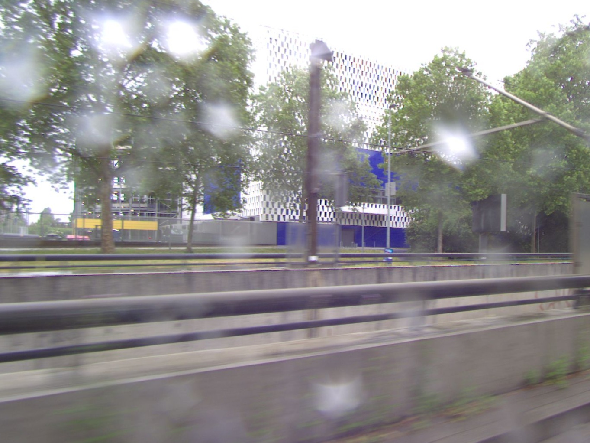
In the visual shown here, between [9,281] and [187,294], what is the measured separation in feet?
11.0

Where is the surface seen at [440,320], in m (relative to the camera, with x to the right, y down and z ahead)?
(4.96, 3.24, 13.94)

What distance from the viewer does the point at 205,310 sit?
406 inches

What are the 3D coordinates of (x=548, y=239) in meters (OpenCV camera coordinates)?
(35.19, 2.33, 56.02)

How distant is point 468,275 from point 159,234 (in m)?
39.5

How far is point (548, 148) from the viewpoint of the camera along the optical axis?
35222 millimetres

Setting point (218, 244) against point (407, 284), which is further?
point (218, 244)

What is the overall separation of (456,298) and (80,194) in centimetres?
3263

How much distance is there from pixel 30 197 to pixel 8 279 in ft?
95.2

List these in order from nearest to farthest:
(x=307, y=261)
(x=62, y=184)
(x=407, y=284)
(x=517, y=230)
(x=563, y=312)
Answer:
(x=307, y=261) < (x=407, y=284) < (x=563, y=312) < (x=62, y=184) < (x=517, y=230)

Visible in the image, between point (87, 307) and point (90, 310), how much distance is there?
3.1 inches

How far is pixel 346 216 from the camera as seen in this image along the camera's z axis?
59459 millimetres

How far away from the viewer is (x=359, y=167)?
3779 centimetres

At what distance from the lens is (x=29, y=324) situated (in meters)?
8.78

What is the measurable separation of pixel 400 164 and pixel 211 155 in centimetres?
1585

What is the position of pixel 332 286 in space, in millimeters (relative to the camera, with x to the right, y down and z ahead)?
(1065, 1755, 11944)

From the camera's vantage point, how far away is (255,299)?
1089 centimetres

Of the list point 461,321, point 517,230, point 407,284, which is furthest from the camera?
point 517,230

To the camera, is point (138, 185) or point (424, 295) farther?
point (138, 185)

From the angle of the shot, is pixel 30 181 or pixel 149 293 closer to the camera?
pixel 149 293

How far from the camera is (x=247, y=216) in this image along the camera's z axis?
54.2 metres

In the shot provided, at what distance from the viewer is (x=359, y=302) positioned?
487 inches

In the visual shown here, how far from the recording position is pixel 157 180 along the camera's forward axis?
4087cm
